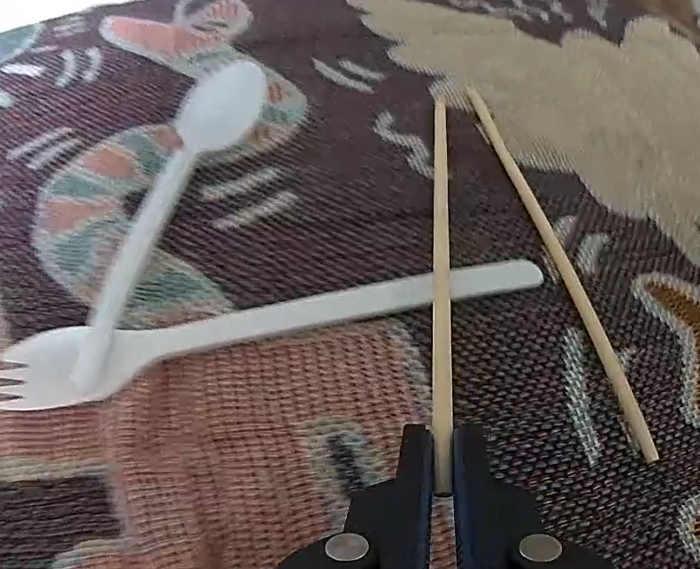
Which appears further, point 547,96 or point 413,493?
point 547,96

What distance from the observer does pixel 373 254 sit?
18.5cm

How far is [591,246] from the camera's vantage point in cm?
19.3

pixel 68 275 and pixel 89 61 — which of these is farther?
pixel 89 61

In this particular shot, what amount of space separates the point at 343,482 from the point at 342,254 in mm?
78

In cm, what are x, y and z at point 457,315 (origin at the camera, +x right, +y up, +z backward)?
(3.4, -1.0, -17.1)

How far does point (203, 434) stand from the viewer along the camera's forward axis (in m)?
0.142

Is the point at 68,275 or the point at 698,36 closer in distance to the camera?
the point at 68,275

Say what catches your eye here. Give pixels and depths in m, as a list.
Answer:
- white fork (256, 329): 0.160 m
- patterned cloth (222, 480): 0.134 m
- chopstick (441, 250): 0.182 m

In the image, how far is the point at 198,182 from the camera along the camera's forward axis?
20.5cm

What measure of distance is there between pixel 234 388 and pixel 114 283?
52 millimetres

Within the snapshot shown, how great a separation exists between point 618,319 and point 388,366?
83mm

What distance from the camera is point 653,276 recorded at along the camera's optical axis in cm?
18.5

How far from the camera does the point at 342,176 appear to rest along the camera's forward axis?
0.686ft

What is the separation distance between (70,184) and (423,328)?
0.508 feet

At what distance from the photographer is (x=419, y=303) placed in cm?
17.2

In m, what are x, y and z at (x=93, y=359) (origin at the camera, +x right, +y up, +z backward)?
(-0.078, -0.021, -0.150)

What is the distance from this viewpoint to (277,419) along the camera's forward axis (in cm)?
14.6
